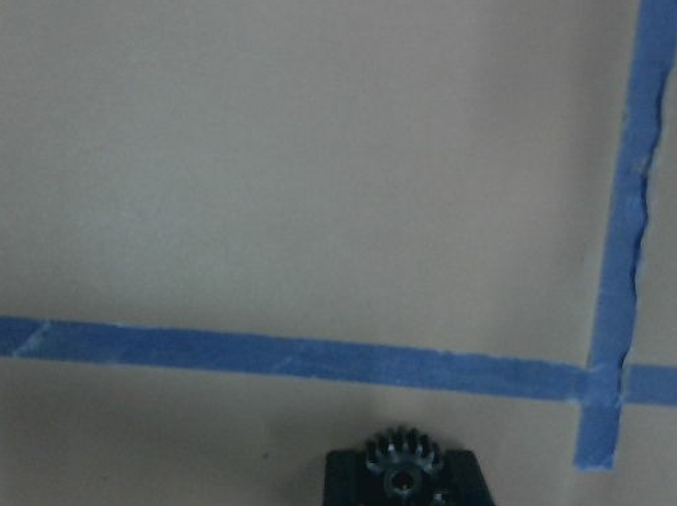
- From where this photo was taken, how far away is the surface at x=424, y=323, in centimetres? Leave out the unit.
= 14.9
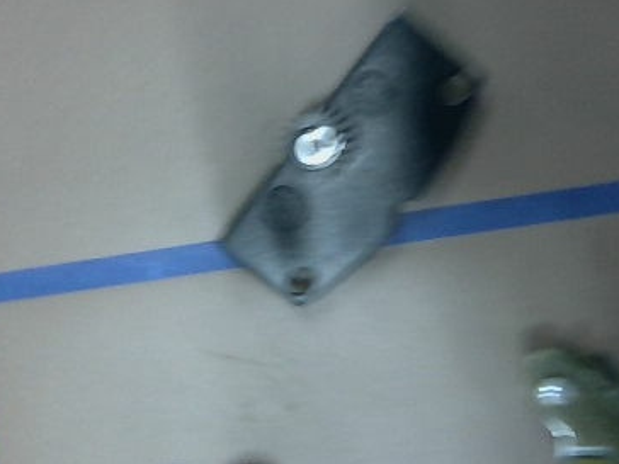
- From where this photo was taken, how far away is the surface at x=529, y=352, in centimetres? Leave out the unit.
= 27.6
